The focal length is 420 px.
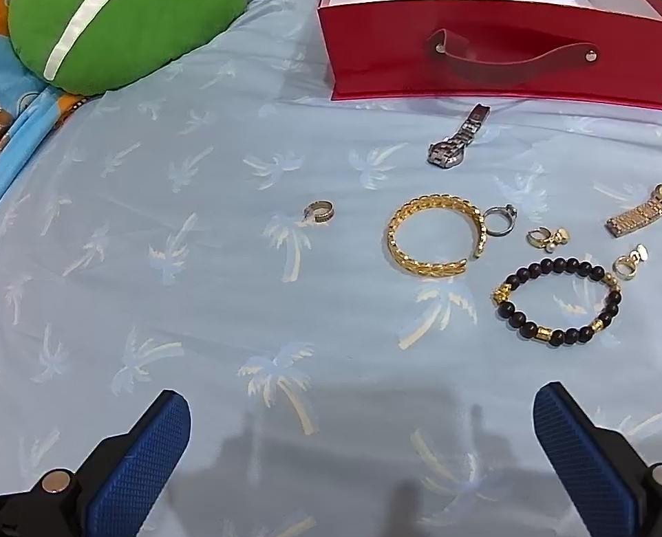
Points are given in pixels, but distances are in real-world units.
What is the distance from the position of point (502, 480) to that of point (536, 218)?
0.158 metres

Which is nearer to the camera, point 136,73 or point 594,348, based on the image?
point 594,348

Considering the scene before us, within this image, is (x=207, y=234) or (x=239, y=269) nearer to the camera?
(x=239, y=269)

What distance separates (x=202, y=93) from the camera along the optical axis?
0.421 m

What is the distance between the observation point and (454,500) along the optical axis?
0.525 feet

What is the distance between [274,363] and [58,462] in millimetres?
156

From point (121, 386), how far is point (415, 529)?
180mm

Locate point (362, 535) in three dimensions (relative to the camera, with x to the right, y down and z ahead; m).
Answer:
(0.012, 0.117, 0.159)

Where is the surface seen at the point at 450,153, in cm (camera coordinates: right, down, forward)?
(8.3, -8.1, 28.2)

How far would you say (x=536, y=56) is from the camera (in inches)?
11.29

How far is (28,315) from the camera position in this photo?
0.907 ft

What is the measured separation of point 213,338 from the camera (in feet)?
0.768

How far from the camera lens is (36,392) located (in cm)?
23.2

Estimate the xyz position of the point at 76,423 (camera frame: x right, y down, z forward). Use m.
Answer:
(-0.158, 0.095, 0.215)

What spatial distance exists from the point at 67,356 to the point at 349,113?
0.287 m

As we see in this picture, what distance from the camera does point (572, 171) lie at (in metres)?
0.257

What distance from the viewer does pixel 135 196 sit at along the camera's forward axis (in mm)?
331

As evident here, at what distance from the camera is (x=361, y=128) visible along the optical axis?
322 millimetres

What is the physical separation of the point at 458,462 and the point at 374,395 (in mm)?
52

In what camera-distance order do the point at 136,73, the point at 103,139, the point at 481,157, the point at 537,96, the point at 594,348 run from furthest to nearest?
the point at 136,73 > the point at 103,139 > the point at 537,96 > the point at 481,157 > the point at 594,348

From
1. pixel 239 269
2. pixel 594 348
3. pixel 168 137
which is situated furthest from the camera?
pixel 168 137

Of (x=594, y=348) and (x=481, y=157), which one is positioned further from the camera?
(x=481, y=157)

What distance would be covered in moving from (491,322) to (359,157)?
158mm
